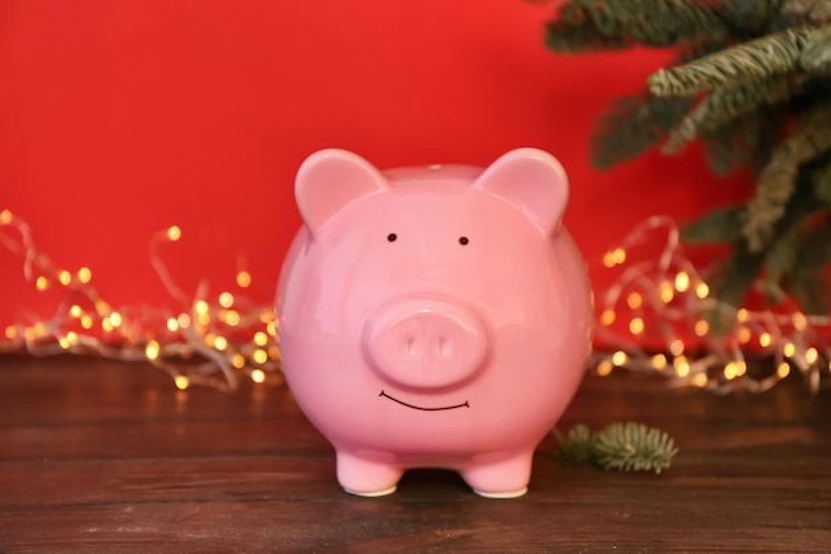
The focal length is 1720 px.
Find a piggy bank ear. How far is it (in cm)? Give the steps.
Location: (530, 185)
Edge pixels: (494, 162), (564, 209)
Size in pixels = √((564 − 494)² + (209 − 162)²) = 84 px
True size ≈ 3.4 cm
Distance = focal length × true size / size in pixels = 1720 × 3.4 / 84 = 69.6 cm
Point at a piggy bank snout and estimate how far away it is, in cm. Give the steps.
Location: (425, 343)
Edge pixels: (363, 339), (487, 347)
Size in pixels = √((487 − 363)² + (347 − 339)²) = 124 px
True size ≈ 4.9 cm
Distance = focal length × true size / size in pixels = 1720 × 4.9 / 124 = 68.0 cm
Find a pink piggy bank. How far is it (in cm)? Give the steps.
Location: (433, 316)
Edge pixels: (425, 168), (446, 468)
Size in pixels = √((446 − 425)² + (468 − 168)²) = 301 px
True size ≈ 12.1 cm
Distance = focal length × true size / size in pixels = 1720 × 12.1 / 301 = 69.1 cm
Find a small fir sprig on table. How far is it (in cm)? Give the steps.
Location: (617, 447)
Edge pixels: (558, 443), (677, 451)
Size in pixels = √((677 − 558)² + (451 − 443)²) = 119 px
True size ≈ 5.3 cm
Distance = focal length × true size / size in pixels = 1720 × 5.3 / 119 = 76.6 cm
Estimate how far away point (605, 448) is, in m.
0.763
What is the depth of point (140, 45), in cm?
93.2
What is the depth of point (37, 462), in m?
0.763
